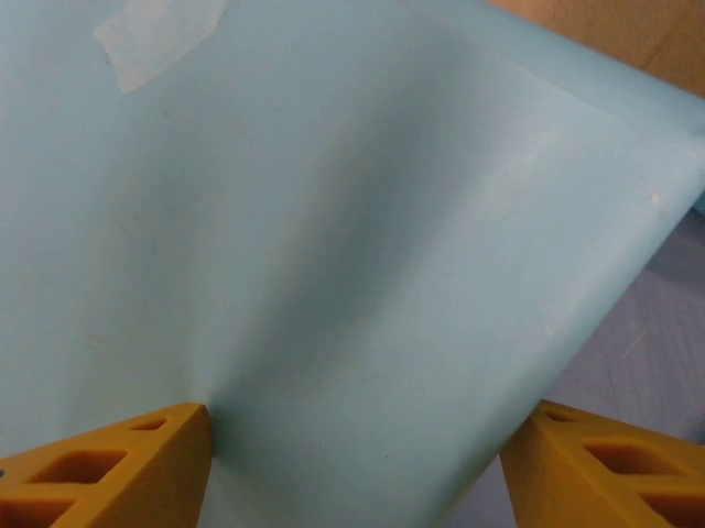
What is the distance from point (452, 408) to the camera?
0.248 ft

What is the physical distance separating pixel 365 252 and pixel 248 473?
0.05 m

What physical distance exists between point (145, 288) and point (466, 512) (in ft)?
0.42

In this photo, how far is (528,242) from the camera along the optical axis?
72 millimetres

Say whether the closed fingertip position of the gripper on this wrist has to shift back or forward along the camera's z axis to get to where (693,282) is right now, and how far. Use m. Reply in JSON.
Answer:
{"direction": "forward", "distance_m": 0.028}

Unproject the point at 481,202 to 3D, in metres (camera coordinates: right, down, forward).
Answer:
(0.023, -0.010, 0.075)

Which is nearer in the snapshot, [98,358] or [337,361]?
[337,361]

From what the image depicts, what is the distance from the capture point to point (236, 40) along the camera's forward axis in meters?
0.09

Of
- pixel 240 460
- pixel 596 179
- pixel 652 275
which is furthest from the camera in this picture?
pixel 652 275

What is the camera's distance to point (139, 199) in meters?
0.10

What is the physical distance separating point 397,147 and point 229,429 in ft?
0.22

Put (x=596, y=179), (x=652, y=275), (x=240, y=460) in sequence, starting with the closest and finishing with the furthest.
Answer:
(x=596, y=179) < (x=240, y=460) < (x=652, y=275)

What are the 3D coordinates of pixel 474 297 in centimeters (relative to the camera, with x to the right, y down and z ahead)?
(2.2, 0.6, 7.5)

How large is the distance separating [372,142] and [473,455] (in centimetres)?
6.0

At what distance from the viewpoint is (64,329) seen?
0.11 meters

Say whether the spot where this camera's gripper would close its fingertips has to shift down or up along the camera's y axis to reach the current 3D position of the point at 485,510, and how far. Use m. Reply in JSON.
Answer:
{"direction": "down", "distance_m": 0.051}

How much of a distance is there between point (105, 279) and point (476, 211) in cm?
8.7

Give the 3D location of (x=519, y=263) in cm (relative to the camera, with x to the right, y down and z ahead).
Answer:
(2.9, 0.0, 7.2)

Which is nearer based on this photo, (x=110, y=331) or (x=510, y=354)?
(x=510, y=354)

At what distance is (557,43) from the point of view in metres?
0.07

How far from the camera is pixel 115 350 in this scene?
103 millimetres

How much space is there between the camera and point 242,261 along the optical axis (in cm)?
9.0

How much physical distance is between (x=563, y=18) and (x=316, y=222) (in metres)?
0.11

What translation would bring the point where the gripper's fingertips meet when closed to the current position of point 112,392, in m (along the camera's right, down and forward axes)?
(-0.058, -0.003, 0.009)

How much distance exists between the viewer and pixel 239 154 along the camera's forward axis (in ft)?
0.29

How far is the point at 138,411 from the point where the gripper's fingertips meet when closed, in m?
0.05

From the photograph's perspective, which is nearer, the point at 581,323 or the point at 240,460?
the point at 581,323
